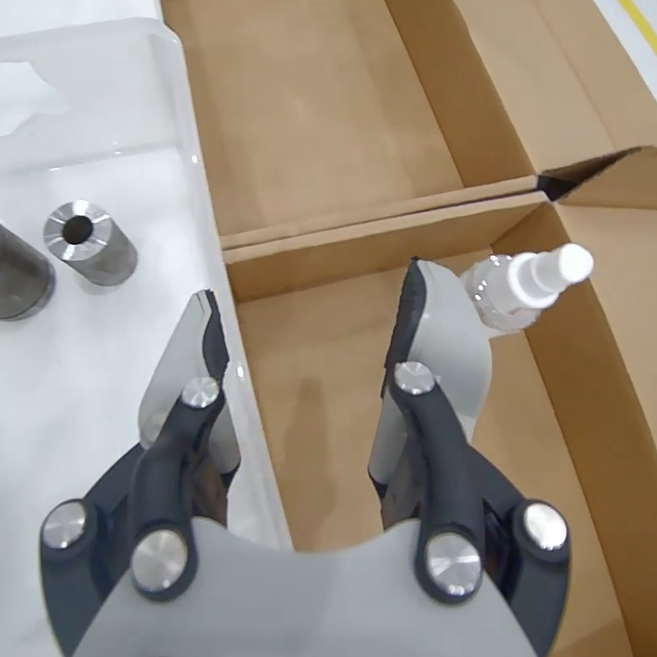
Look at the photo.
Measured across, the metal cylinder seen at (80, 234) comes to 3.6 centimeters.
